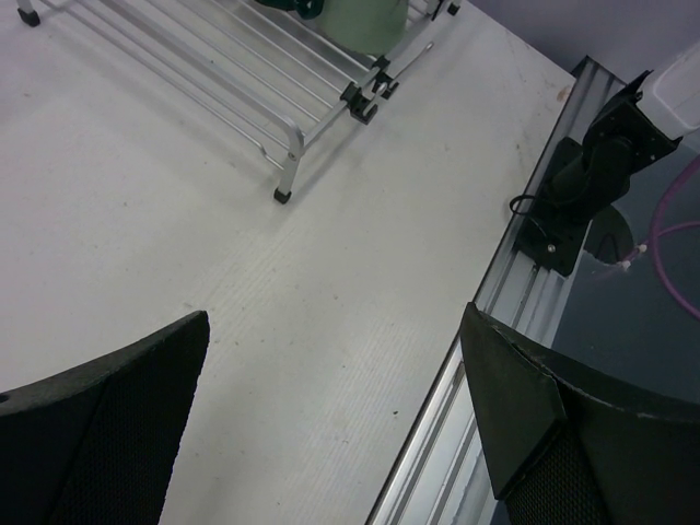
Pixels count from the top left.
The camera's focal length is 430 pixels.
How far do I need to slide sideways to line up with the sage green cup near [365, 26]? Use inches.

right: 0.8 in

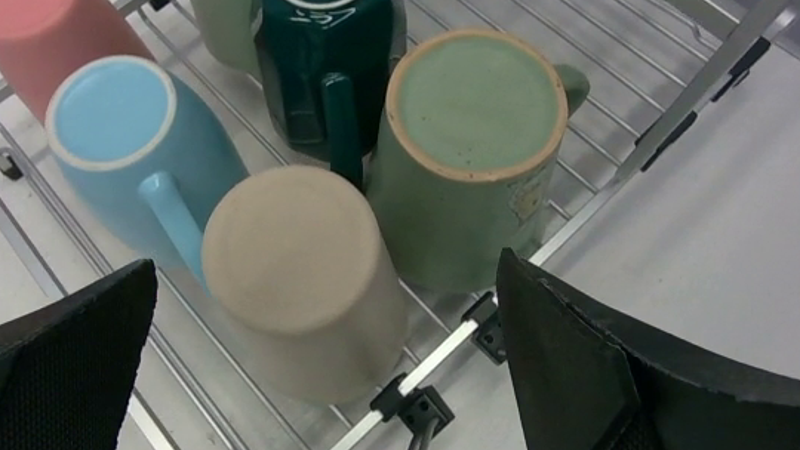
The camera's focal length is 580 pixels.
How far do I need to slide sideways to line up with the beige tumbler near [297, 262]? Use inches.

left: 0.5 in

